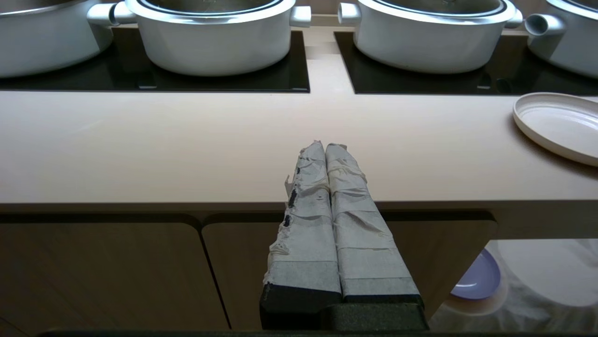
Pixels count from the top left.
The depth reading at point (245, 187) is 38.4 centimeters.
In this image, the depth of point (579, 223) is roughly 41.8 centimeters.
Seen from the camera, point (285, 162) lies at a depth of 42.3 centimeters.
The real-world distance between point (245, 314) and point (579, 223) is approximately 54.3 centimeters.
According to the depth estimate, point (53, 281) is 46.2 centimeters from the camera.
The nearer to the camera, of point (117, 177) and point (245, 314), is point (117, 177).
